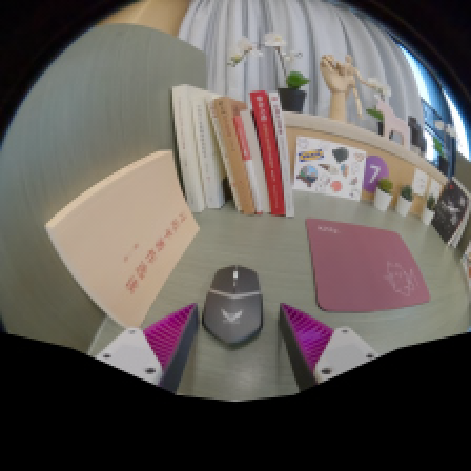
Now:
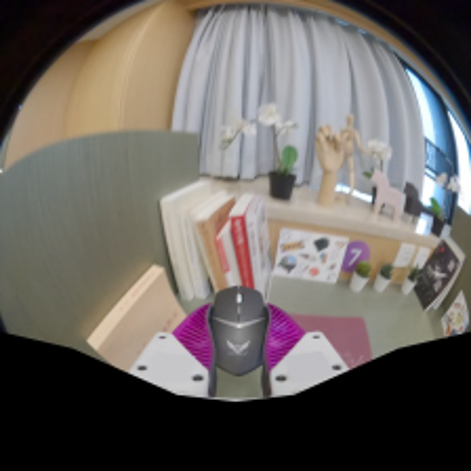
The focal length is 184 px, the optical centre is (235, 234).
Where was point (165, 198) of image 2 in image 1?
[176, 87]
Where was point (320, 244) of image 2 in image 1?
[339, 156]
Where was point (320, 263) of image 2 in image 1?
[342, 176]
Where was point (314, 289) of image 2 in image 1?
[340, 203]
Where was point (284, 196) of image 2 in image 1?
[296, 109]
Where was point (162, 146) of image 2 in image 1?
[177, 48]
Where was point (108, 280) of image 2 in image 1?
[100, 139]
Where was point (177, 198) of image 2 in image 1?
[189, 87]
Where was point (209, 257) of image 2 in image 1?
[226, 141]
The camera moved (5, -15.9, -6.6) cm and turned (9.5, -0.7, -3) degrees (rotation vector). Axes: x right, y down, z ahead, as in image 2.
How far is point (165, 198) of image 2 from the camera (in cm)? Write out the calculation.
In image 1: (176, 87)
Lens distortion: too large to triangulate
Estimated depth: about 34.9 cm
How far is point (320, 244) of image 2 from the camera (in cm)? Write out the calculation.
In image 1: (339, 156)
Lens distortion: too large to triangulate
Estimated depth: about 49.7 cm
